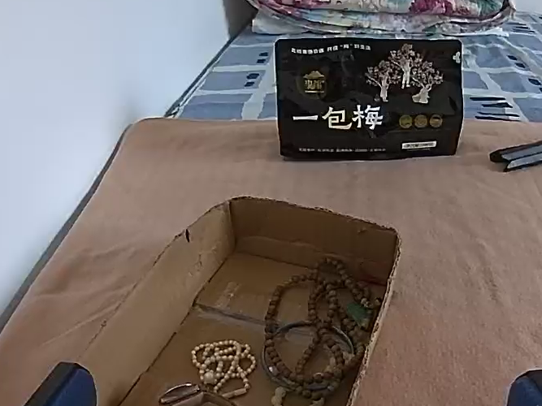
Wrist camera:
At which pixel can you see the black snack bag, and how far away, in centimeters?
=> <371, 99>, 60.1 centimeters
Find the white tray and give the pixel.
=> No white tray visible.
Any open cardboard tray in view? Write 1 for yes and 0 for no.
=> 1
